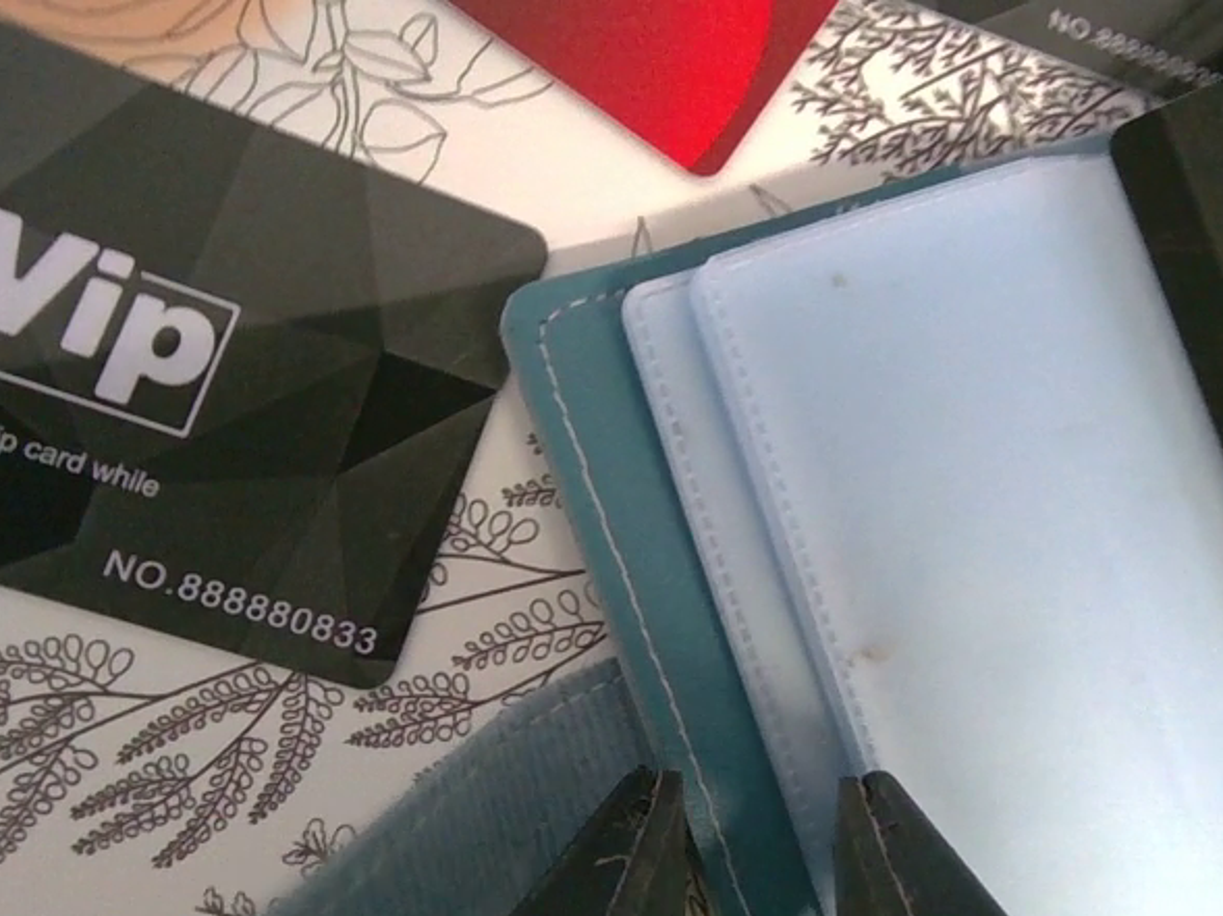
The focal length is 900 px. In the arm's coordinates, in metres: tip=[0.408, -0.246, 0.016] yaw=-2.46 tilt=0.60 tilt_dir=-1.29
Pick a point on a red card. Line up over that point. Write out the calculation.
Red card: at (680, 63)
Spot straight below the gripper: (762, 819)
Error right in the picture ≈ -0.008 m
Error up in the picture ≈ 0.087 m
Picture right, in the arm's axes = (cos(yaw), sin(yaw)) = (cos(-2.46), sin(-2.46)) = (-0.777, -0.630)
Picture up, in the arm's axes = (-sin(yaw), cos(yaw)) = (0.630, -0.777)
Move = error right * picture right + error up * picture up = -0.008 * (-0.777, -0.630) + 0.087 * (0.630, -0.777) = (0.061, -0.063) m
Target = tip + move = (0.408, -0.246) + (0.061, -0.063) = (0.469, -0.309) m
Distance to move = sqrt(0.061^2 + (-0.063)^2) = 0.088 m
Lined up already (within 0.02 m)? 0.088 >= 0.02, so no
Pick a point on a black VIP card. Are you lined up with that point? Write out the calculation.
Black VIP card: at (183, 358)
Spot straight below the gripper: (762, 819)
Error right in the picture ≈ -0.061 m
Error up in the picture ≈ 0.049 m
Picture right, in the arm's axes = (cos(yaw), sin(yaw)) = (cos(-2.46), sin(-2.46)) = (-0.777, -0.630)
Picture up, in the arm's axes = (-sin(yaw), cos(yaw)) = (0.630, -0.777)
Move = error right * picture right + error up * picture up = -0.061 * (-0.777, -0.630) + 0.049 * (0.630, -0.777) = (0.078, 0.000) m
Target = tip + move = (0.408, -0.246) + (0.078, 0.000) = (0.486, -0.246) m
Distance to move = sqrt(0.078^2 + 0.000^2) = 0.078 m
Lined up (within 0.02 m)? 0.078 >= 0.02, so no
